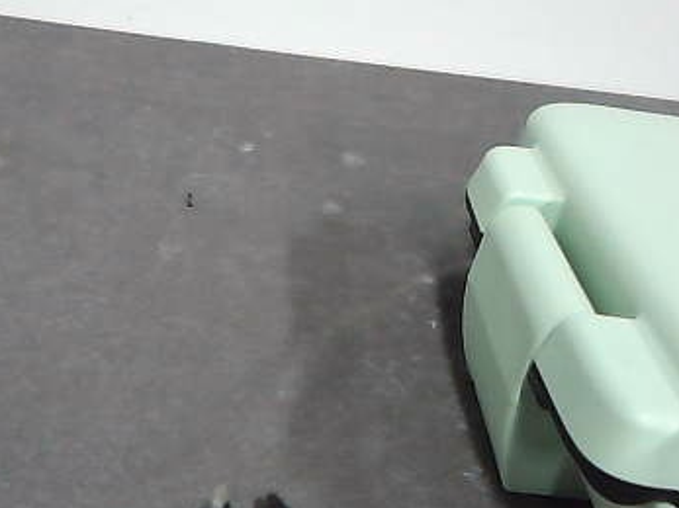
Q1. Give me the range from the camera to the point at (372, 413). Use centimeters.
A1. 33.1 centimeters.

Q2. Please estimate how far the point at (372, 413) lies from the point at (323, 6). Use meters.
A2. 0.439 meters.

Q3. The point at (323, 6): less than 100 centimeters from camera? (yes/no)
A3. Yes.

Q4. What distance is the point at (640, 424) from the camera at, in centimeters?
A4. 22.7 centimeters.

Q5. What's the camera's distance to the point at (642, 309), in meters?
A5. 0.267 meters.

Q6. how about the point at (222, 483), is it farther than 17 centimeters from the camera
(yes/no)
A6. Yes.

